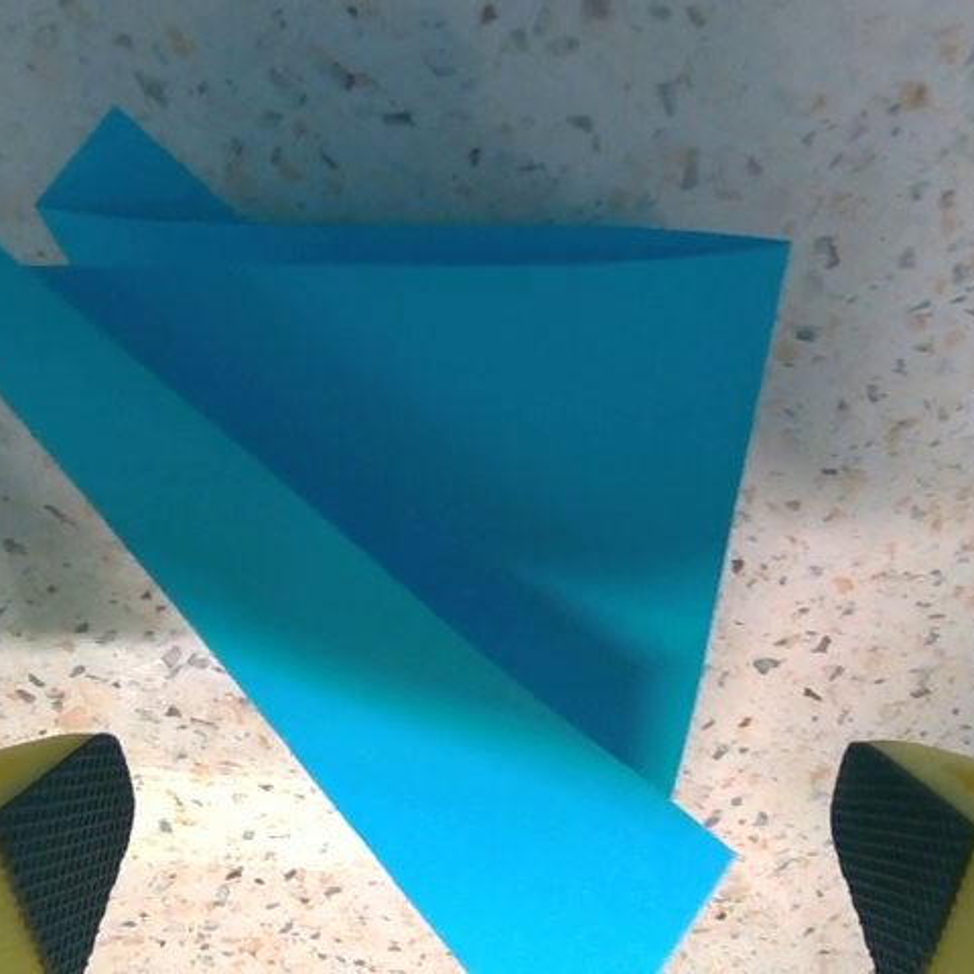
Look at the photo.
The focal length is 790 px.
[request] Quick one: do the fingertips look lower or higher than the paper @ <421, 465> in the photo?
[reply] lower
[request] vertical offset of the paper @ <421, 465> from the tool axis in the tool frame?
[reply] 2.9 cm up
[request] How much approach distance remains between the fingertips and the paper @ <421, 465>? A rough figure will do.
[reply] 1 inch
